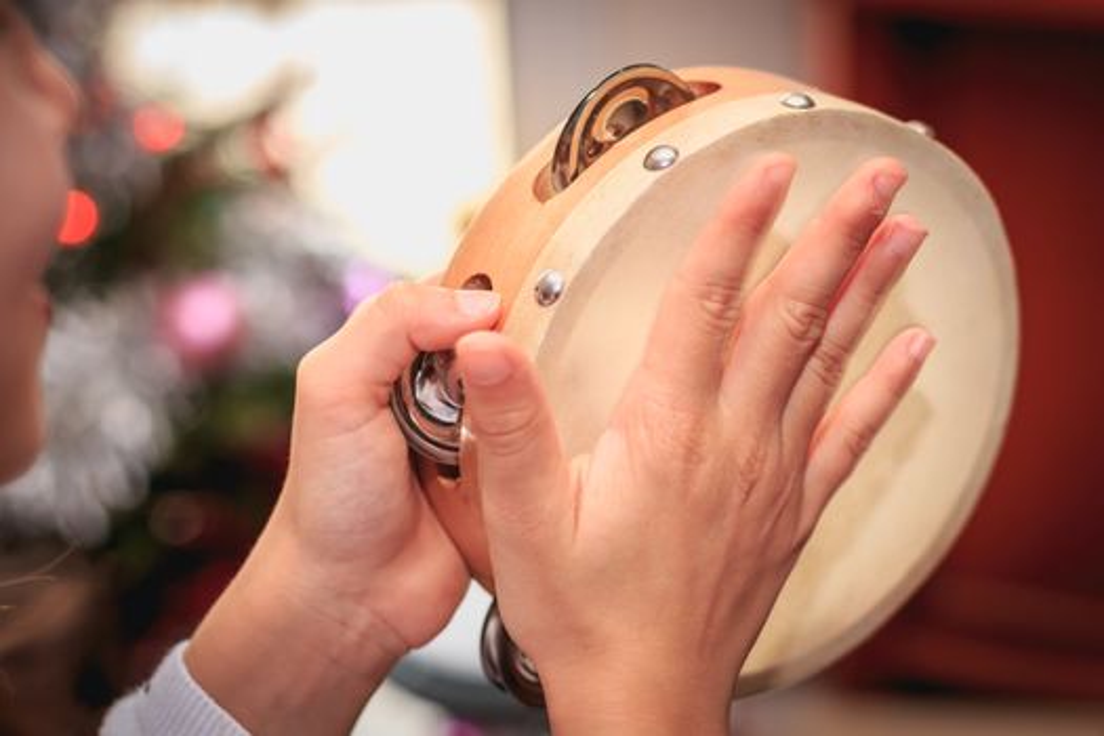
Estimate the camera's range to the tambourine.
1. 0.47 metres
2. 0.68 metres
2. 0.68 metres
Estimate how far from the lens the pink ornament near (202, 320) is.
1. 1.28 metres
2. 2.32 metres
1. 1.28 metres
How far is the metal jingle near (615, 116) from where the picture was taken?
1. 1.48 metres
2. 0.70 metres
2. 0.70 metres
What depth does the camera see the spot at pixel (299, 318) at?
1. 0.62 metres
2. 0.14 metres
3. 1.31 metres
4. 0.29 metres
3. 1.31 metres
